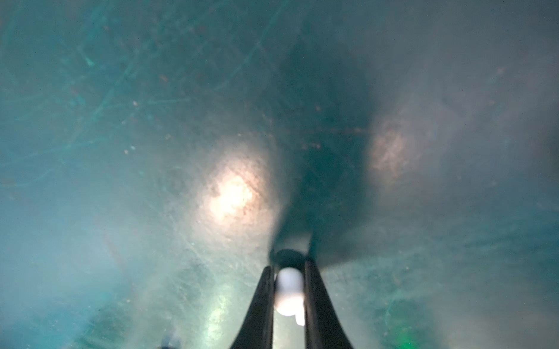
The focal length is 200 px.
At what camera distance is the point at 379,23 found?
4.6cm

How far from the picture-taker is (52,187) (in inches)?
3.60

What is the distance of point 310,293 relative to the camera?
0.08 meters

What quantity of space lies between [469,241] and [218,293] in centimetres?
12.2

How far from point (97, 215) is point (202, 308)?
0.259ft

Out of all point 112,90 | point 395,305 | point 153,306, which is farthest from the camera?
point 153,306

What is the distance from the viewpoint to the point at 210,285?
11.7 centimetres

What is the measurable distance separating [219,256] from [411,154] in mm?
92

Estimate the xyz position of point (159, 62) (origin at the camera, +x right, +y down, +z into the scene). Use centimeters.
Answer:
(-3.5, -3.1, 5.7)

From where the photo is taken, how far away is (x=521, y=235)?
73mm

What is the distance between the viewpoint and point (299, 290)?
0.291 feet

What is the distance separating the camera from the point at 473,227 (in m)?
0.07

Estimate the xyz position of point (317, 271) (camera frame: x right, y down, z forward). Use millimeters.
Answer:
(17, 39, 90)

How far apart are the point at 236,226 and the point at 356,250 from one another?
0.173ft

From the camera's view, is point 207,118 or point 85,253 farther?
point 85,253

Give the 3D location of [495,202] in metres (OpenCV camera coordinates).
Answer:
(0.073, 0.009, 0.067)

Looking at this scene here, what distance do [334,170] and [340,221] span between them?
2.2cm

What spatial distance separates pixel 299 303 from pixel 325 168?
56mm

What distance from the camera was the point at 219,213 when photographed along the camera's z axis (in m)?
0.09

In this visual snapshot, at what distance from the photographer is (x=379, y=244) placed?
0.275ft

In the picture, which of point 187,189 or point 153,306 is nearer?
point 187,189

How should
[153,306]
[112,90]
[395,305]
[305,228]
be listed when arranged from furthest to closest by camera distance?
1. [153,306]
2. [395,305]
3. [305,228]
4. [112,90]
